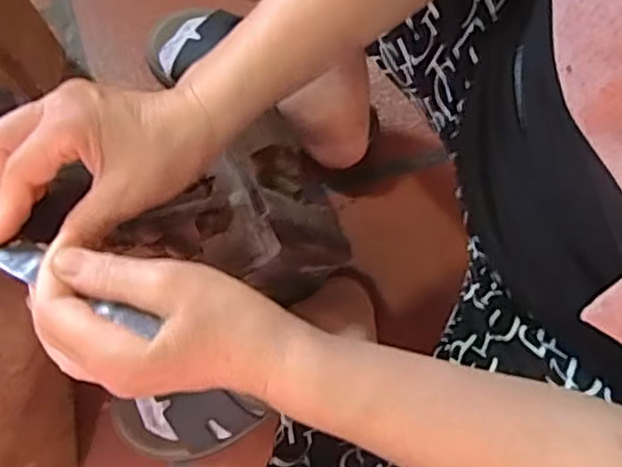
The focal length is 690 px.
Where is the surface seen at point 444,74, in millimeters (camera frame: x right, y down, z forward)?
(84, -102, 452)

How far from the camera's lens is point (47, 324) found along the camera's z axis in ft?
0.994

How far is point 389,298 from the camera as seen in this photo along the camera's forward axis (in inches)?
25.58

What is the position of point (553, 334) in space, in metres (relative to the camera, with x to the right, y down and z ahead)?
(0.137, 0.058, 0.401)

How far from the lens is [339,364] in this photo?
30.2 centimetres

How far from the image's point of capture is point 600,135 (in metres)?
0.208

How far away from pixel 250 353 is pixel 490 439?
0.353 feet

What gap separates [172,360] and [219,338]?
23 mm

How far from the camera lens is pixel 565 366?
393 millimetres

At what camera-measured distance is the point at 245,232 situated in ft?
1.631

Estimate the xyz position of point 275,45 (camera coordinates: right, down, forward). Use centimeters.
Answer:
(-1.9, -9.5, 35.2)

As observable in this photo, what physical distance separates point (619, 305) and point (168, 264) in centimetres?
18.4

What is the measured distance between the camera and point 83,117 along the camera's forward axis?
0.328 m

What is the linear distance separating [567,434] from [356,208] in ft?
1.298

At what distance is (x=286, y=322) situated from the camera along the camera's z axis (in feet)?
1.007

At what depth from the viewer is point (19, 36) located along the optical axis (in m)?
0.580

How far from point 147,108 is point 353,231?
35.0 cm

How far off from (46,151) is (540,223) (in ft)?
0.823
